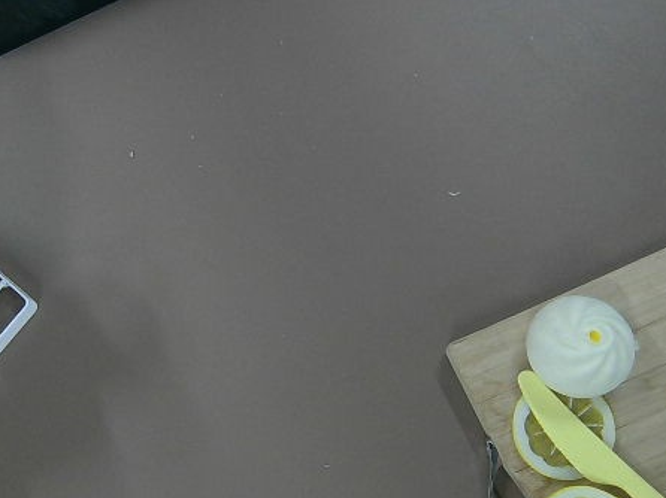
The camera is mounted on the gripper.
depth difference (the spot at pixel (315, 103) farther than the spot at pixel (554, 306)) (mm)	99
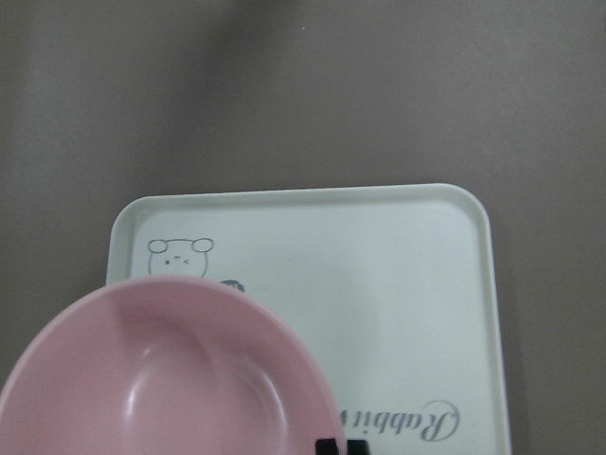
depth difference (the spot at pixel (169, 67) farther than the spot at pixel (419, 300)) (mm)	90
